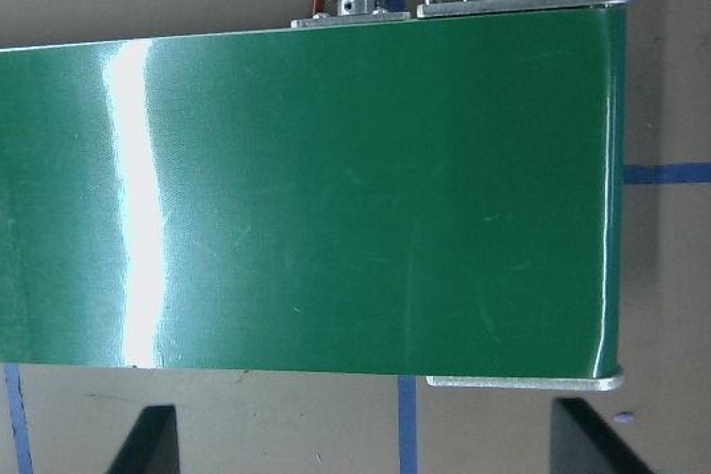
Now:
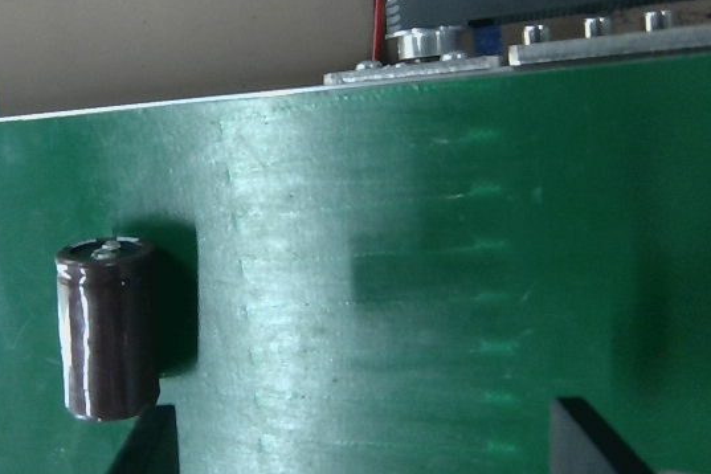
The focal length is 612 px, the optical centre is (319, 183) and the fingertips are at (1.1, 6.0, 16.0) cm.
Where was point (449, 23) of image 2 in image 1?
out of view
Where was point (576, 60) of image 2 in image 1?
[458, 14]
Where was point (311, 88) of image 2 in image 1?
[284, 29]
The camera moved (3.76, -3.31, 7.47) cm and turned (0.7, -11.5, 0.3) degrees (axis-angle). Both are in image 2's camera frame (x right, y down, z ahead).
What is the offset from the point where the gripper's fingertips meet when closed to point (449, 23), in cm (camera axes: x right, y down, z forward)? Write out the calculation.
In image 1: out of view, so can't triangulate
Depth by eye ≈ 18.1 cm
Right of the camera = (x - centre x) * depth / focal length = (449 - 319) * 18.1 / 612 = 3.8 cm
Down from the camera = (y - centre y) * depth / focal length = (23 - 183) * 18.1 / 612 = -4.7 cm
From the fingertips = (right, down, depth) - fingertips = (3.8, -4.7, 18.1) - (1.1, 6.0, 16.0) = (2.7, -10.7, 2.1) cm
Would the fingertips close on that exact spot? no
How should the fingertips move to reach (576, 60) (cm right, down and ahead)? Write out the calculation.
In image 1: (458, 14)
Lens distortion: small
Without the rotation = (458, 14) rotated by (-0.7, 11.5, -0.3) degrees = (594, 9)
Parallax in y = 9 - 60 = -51 px
Pixels from centre = 9 - 183 = -174 px
Depth = (focal length * move down - pixels from centre * move ahead) / parallax = (612 * (-3.31) - (-174) * 7.47) / (-51) = (-2025.72 - (-1299.78)) / (-51) = -725.94 / (-51) = 14.2 cm
Right of the camera = (x - centre x) * depth / focal length = (576 - 319) * 14.2 / 612 = 6.0 cm
Down from the camera = (y - centre y) * depth / focal length = (60 - 183) * 14.2 / 612 = -2.9 cm
From the fingertips = (right, down, depth) - fingertips = (6.0, -2.9, 14.2) - (1.1, 6.0, 16.0) = (4.9, -8.9, -1.8) cm
Would the fingertips close on that exact spot? no
